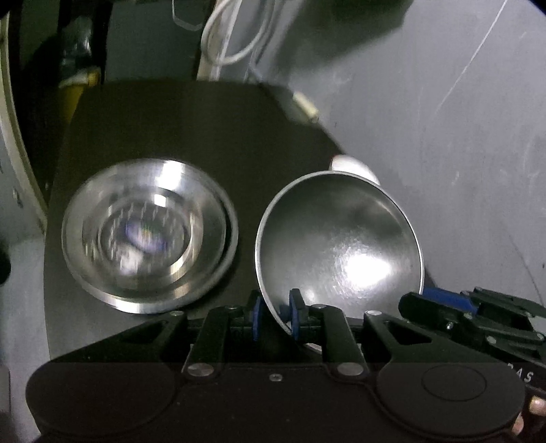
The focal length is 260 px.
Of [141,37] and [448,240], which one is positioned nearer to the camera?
[448,240]

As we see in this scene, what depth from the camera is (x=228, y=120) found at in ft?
1.32

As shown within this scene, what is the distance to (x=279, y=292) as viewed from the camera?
163 millimetres

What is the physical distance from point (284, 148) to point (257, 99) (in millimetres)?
173

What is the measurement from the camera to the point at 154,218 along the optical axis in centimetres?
23.9

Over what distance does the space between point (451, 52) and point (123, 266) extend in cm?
49.0

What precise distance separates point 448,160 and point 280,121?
31.0 cm

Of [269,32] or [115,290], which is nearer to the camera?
[115,290]

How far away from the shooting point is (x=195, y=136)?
13.80 inches

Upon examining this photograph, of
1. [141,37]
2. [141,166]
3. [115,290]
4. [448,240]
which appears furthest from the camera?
[141,37]

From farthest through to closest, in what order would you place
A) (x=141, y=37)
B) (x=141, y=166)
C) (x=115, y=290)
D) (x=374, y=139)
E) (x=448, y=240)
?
(x=141, y=37)
(x=374, y=139)
(x=448, y=240)
(x=141, y=166)
(x=115, y=290)

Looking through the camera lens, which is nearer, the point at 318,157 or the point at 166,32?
the point at 318,157

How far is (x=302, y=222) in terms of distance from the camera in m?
0.18

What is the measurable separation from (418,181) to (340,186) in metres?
0.24

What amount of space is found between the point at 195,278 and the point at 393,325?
165 millimetres

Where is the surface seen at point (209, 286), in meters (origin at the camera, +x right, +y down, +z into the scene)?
(-0.055, 0.041, 0.201)

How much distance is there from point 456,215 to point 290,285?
0.29 m

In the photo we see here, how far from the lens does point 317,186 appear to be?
0.18 metres

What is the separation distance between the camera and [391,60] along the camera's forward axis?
32.0cm

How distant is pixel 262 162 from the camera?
363 millimetres

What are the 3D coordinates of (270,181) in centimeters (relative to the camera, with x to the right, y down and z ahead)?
(-0.7, -7.5, 34.4)

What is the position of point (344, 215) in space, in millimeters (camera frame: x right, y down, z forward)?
(51, -15, 188)

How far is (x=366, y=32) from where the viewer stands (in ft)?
1.10
